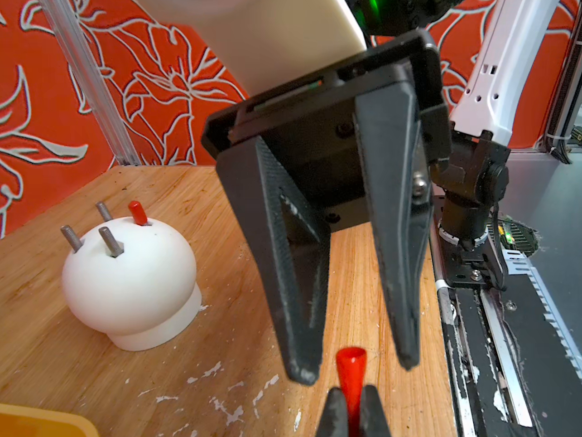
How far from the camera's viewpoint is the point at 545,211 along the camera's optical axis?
1.393ft

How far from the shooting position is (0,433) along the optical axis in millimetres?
283

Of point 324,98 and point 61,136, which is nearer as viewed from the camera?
point 324,98

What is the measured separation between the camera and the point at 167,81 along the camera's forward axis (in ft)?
2.557

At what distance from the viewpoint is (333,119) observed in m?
0.114

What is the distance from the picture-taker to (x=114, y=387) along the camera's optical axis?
1.114ft

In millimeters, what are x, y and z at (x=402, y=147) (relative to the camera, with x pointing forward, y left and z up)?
(93, -36, 21)

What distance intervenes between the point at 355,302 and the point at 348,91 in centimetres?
29.4

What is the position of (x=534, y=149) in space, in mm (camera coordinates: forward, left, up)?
(591, -542, 146)

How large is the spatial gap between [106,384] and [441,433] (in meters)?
0.327

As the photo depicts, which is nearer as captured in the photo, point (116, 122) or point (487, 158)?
point (487, 158)

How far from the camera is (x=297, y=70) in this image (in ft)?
0.394

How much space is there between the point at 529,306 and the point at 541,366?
73 millimetres

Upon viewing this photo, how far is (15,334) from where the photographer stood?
431mm

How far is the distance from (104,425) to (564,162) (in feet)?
2.662

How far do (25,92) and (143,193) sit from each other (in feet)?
0.904

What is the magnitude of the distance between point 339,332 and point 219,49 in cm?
28.9

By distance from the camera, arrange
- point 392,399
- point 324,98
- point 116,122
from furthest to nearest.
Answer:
point 116,122 > point 392,399 > point 324,98

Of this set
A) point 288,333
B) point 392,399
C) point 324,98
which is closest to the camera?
point 288,333

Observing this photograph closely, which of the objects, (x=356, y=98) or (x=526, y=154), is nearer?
(x=356, y=98)

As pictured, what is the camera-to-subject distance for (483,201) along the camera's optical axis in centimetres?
34.0

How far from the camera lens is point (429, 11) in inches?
6.91

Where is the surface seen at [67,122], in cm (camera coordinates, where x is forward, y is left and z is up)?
(78.3, 47.1, 19.3)
